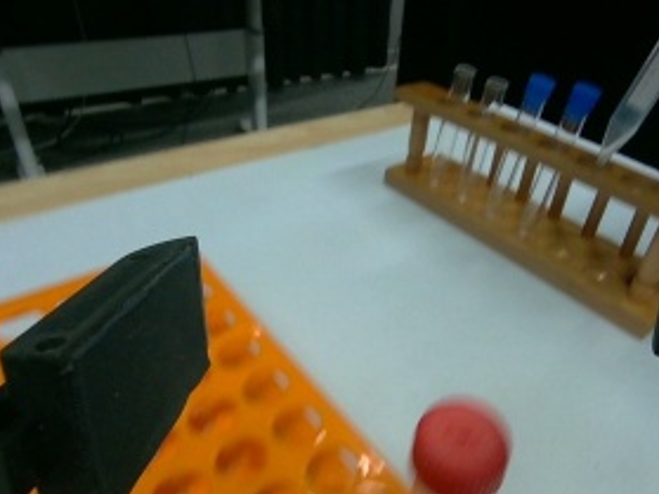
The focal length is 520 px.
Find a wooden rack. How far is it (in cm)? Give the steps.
Position in the image: (610, 273)
Opposite edges: (498, 252), (566, 141)
Size in the image = √((566 − 498)² + (252 − 141)²) = 130 px
Actual size ≈ 9.0 cm
Depth = focal length × actual size ÷ size in the image = 520 × 9.0 ÷ 130 = 36.0 cm
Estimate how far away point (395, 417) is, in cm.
25.5
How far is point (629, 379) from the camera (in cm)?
28.8
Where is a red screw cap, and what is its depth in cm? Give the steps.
Position in the image: (461, 438)
Opposite edges: (414, 451), (509, 451)
Size in the image = 509 − 414 = 95 px
Actual size ≈ 2.0 cm
Depth = focal length × actual size ÷ size in the image = 520 × 2.0 ÷ 95 = 10.9 cm
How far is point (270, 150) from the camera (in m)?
0.532
